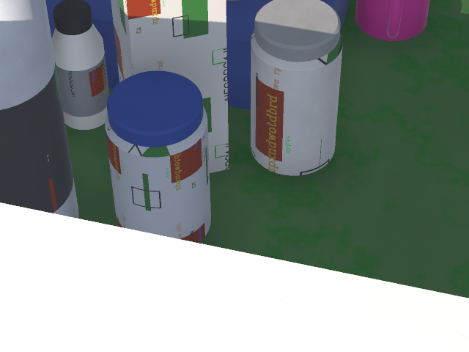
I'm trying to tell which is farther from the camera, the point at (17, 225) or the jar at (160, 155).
The jar at (160, 155)
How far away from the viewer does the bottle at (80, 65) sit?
Approx. 0.922 metres
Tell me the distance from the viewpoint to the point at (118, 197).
Approx. 0.844 metres
